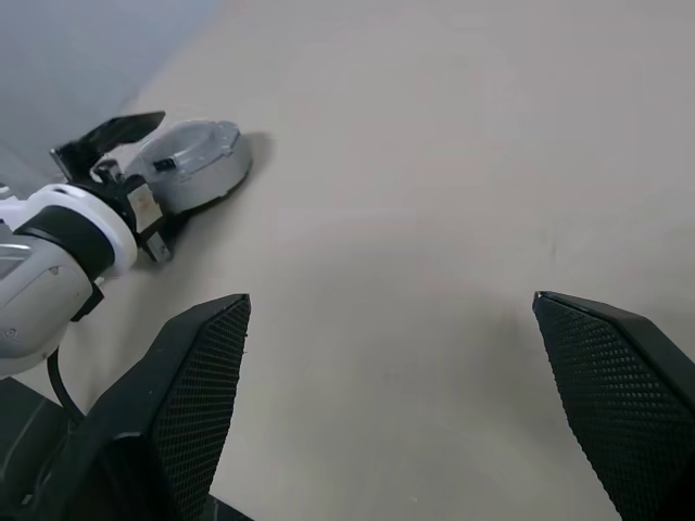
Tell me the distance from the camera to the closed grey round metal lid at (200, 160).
29.6 centimeters.
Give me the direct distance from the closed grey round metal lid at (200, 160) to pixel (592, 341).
27.3 centimeters.
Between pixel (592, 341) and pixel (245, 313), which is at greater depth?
Pixel (245, 313).
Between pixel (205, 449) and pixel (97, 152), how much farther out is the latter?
19.4 centimeters.
